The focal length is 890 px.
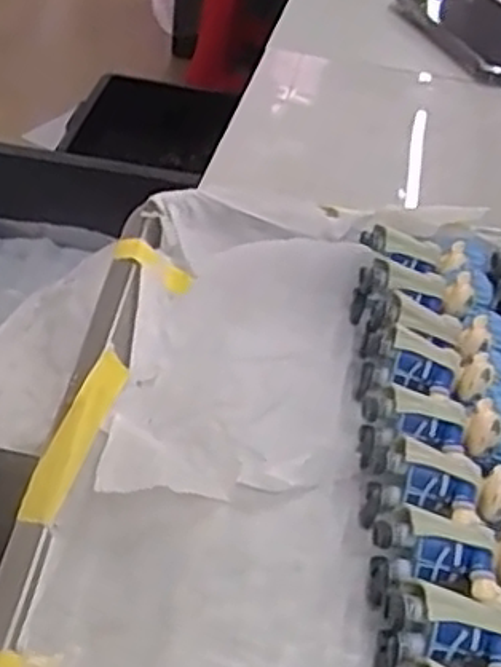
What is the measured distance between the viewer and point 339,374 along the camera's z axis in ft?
1.28

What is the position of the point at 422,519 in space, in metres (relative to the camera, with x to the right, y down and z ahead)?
(0.056, 0.062, 0.299)

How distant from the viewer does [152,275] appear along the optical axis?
41.1 centimetres

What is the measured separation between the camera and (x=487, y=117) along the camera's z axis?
639 millimetres

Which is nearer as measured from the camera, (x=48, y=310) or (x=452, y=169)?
(x=452, y=169)

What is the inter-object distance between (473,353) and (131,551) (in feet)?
0.55

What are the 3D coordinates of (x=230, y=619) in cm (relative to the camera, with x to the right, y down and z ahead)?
(-0.7, 9.4, 29.1)

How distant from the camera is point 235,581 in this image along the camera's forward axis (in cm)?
30.2

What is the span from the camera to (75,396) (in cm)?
33.2

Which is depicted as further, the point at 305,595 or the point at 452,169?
the point at 452,169

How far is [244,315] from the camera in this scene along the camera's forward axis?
41.2 centimetres

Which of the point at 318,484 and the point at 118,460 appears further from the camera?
the point at 318,484

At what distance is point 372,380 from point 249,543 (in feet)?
0.32

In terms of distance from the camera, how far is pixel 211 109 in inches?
55.32

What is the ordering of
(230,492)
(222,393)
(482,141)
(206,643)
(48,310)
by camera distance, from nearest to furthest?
(206,643) → (230,492) → (222,393) → (482,141) → (48,310)

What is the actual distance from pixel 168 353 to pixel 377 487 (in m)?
0.10

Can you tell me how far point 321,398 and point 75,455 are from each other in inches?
4.43

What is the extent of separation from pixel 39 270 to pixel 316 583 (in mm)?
648

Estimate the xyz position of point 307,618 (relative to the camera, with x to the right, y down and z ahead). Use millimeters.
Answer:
(18, 95, 295)

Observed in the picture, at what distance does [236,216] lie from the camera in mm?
452

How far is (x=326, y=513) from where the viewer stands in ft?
1.10

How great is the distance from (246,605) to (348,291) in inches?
6.86

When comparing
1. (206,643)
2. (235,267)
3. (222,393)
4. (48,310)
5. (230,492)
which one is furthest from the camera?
(48,310)
